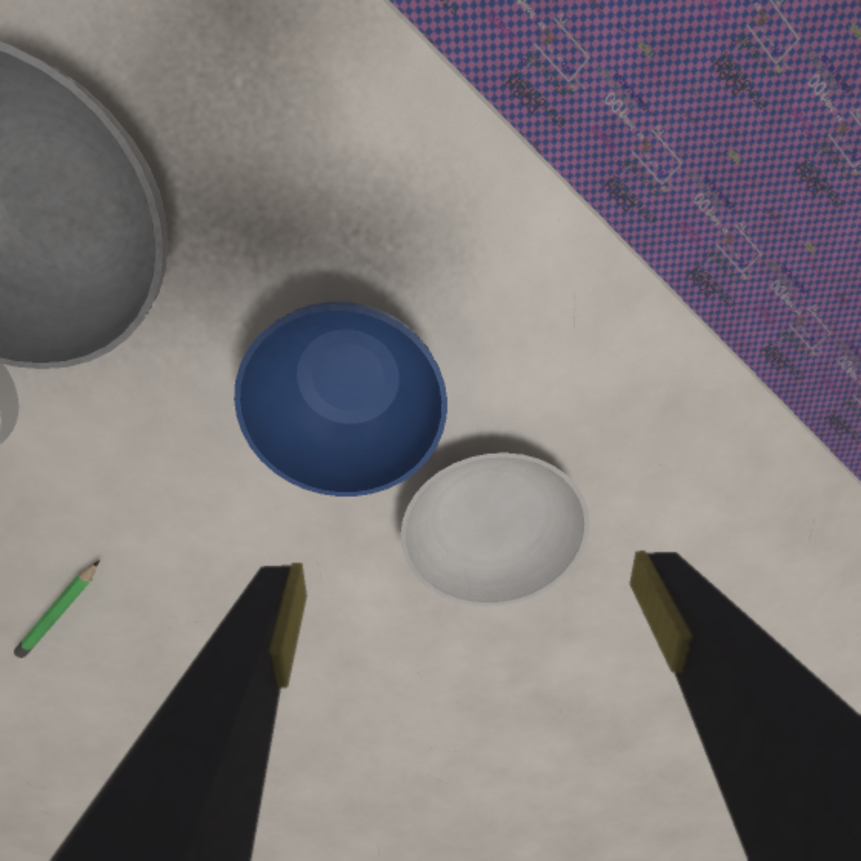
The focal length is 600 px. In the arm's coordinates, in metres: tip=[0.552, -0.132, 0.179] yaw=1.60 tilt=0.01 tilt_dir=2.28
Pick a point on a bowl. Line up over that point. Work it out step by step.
Bowl: pixel (340, 398)
Spot straight below the gripper: (427, 291)
Error right in the image ≈ -0.053 m
Error up in the image ≈ -0.060 m
Image right, in the arm's axes = (cos(yaw), sin(yaw)) = (cos(1.60), sin(1.60)) = (-0.029, 1.000)
Image up, in the arm's axes = (-sin(yaw), cos(yaw)) = (-1.000, -0.029)
Move = error right × image right + error up × image up = -0.053 × (-0.029, 1.000) + (-0.060) × (-1.000, -0.029) = (0.062, -0.051) m
Goal = tip + move = (0.552, -0.132) + (0.062, -0.051) = (0.614, -0.183) m
Distance to move = √(0.062² + (-0.051)²) = 0.080 m
Lined up to begin with (within 0.02 m)? 0.080 ≥ 0.02, so no
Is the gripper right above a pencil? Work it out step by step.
Pencil: pixel (56, 611)
Spot straight below the gripper: (427, 291)
Error right in the image ≈ -0.257 m
Error up in the image ≈ -0.210 m
Image right, in the arm's axes = (cos(yaw), sin(yaw)) = (cos(1.60), sin(1.60)) = (-0.029, 1.000)
Image up, in the arm's axes = (-sin(yaw), cos(yaw)) = (-1.000, -0.029)
Move = error right × image right + error up × image up = -0.257 × (-0.029, 1.000) + (-0.210) × (-1.000, -0.029) = (0.217, -0.251) m
Goal = tip + move = (0.552, -0.132) + (0.217, -0.251) = (0.769, -0.383) m
Distance to move = √(0.217² + (-0.251)²) = 0.332 m
Lined up (within 0.02 m)? 0.332 ≥ 0.02, so no
